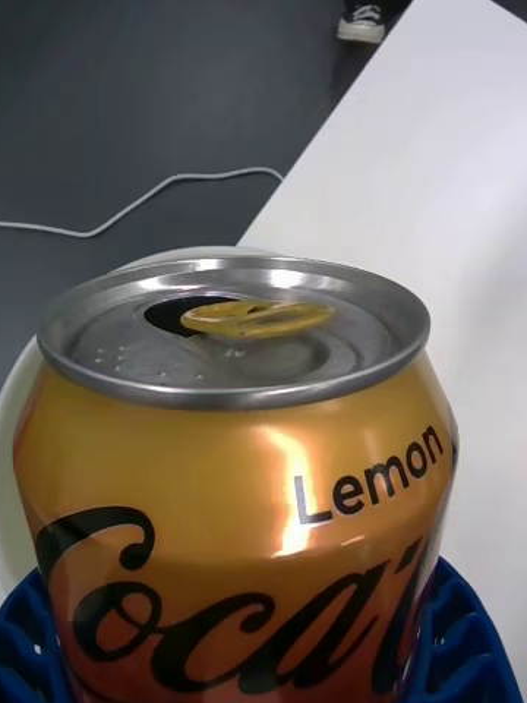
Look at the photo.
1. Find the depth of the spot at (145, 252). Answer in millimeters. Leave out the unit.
1332
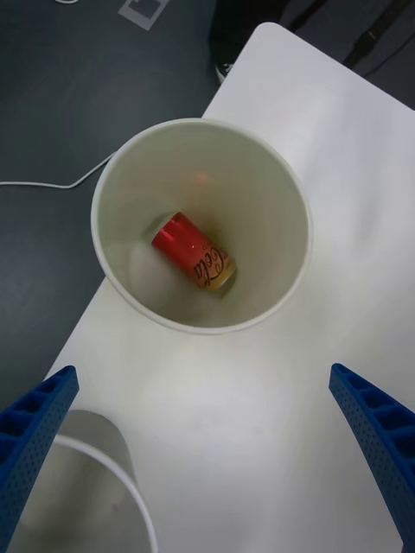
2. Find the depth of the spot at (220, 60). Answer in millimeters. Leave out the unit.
1527
